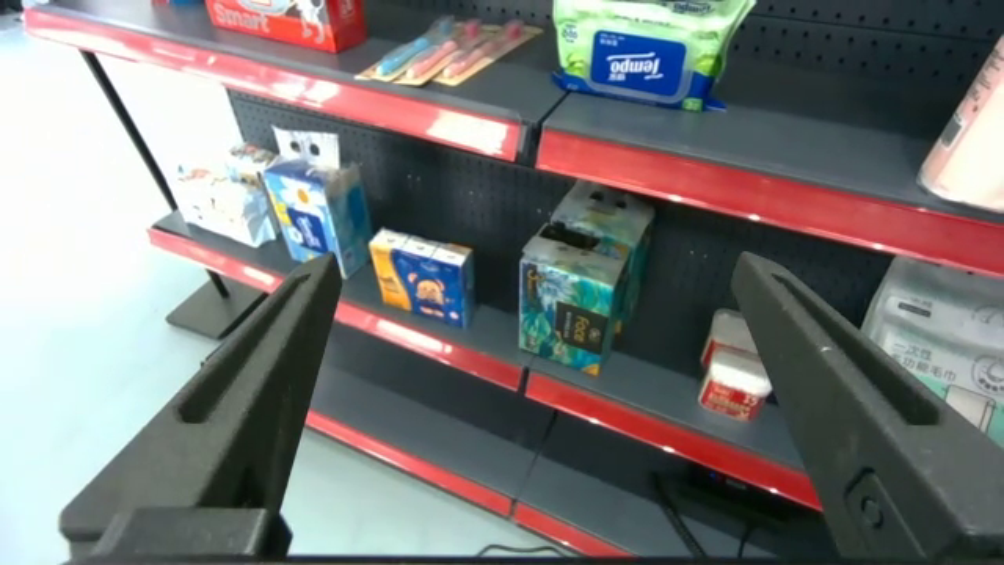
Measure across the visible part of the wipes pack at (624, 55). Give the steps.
True size ≈ 16.6 cm
Edges: (560, 55), (723, 55)
Size in the image = 723 - 560 = 163 px
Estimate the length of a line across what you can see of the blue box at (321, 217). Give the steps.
True size ≈ 15.4 cm
Edges: (281, 226), (365, 208)
Size in the image = sqrt((365 - 281)^2 + (226 - 208)^2) = 86 px
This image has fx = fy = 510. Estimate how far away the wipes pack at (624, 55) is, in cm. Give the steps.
Depth = focal length * true size / size in the image = 510 * 16.6 / 163 = 51.9 cm
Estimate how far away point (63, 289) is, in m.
1.64
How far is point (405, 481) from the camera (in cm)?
116.3
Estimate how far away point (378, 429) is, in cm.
112.6
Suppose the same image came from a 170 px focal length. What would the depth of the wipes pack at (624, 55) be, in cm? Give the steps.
Depth = focal length * true size / size in the image = 170 * 16.6 / 163 = 17.3 cm
